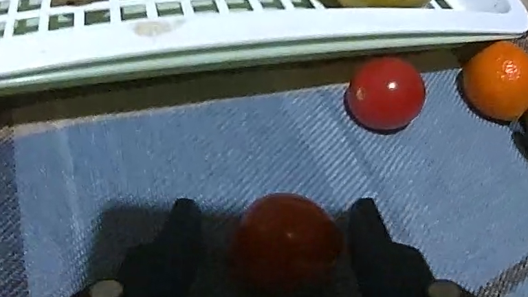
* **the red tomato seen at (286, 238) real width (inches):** 1.1
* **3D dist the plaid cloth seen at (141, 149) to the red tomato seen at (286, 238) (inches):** 2.5
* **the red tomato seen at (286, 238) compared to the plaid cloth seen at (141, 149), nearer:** red tomato
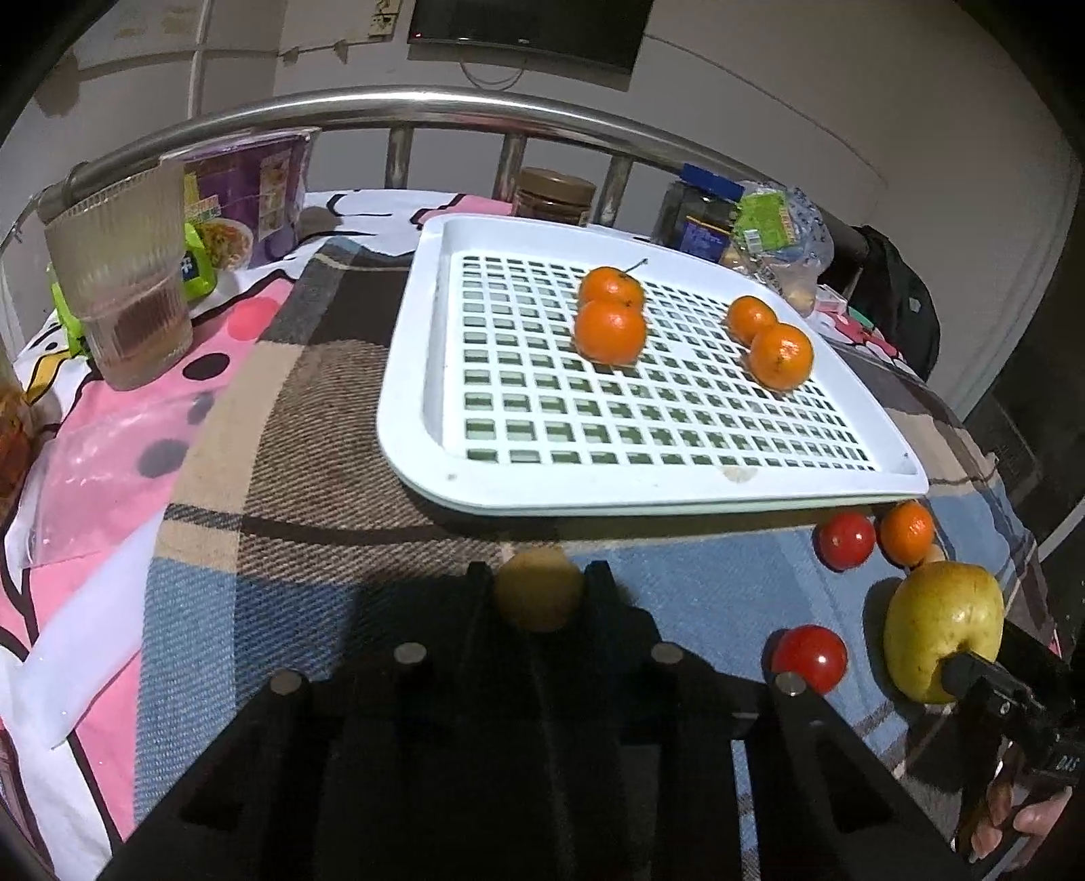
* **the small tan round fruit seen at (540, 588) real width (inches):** 1.0
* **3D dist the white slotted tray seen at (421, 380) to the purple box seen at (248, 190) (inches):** 9.2
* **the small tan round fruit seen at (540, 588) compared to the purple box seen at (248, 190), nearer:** small tan round fruit
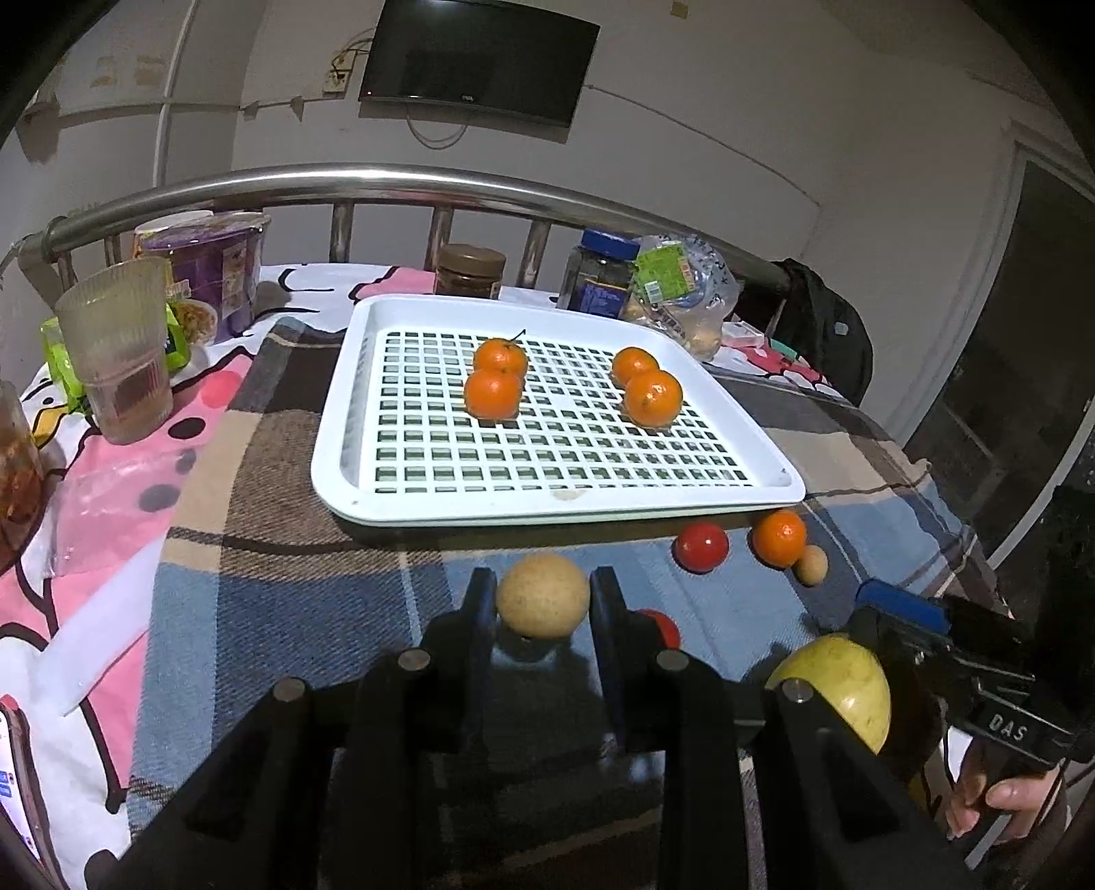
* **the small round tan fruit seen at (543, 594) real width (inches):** 1.0
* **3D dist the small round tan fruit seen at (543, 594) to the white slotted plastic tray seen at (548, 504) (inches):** 3.3
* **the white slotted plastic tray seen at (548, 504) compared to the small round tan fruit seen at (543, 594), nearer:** small round tan fruit
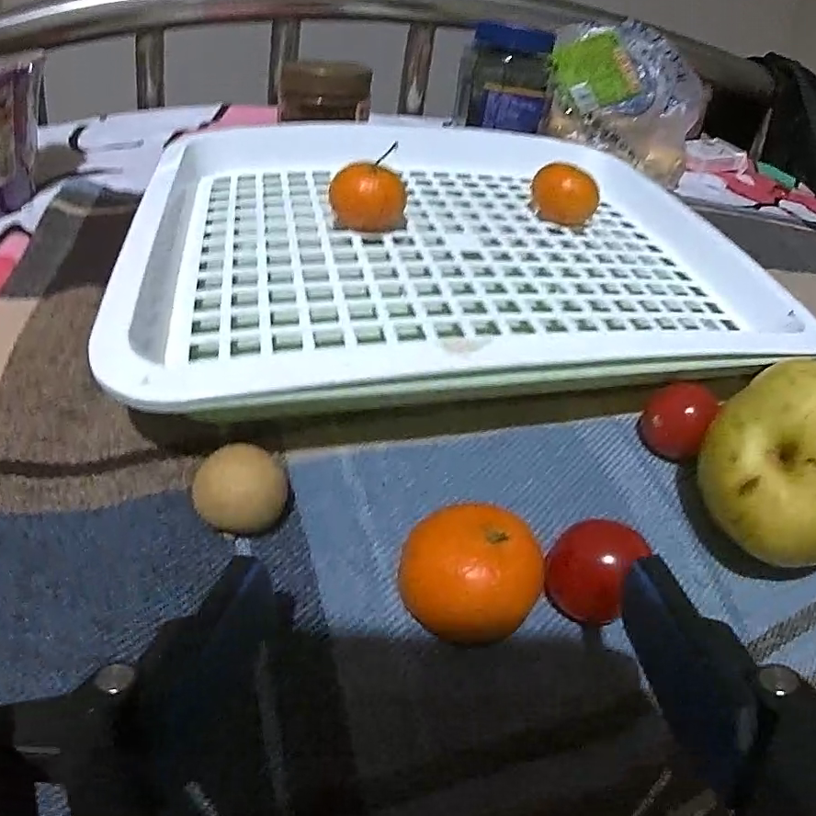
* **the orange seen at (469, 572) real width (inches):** 1.5
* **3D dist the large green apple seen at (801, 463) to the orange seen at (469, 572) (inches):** 4.0
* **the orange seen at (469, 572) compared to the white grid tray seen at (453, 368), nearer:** orange
